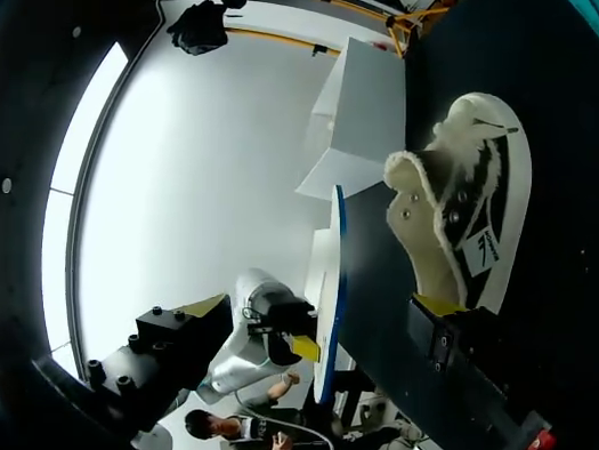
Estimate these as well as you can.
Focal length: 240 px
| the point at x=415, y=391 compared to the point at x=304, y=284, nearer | The point at x=415, y=391. |
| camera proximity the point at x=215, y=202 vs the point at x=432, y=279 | The point at x=432, y=279. |
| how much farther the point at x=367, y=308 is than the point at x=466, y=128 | 27.4 centimeters. |
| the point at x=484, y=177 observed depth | 15.0 centimeters. |
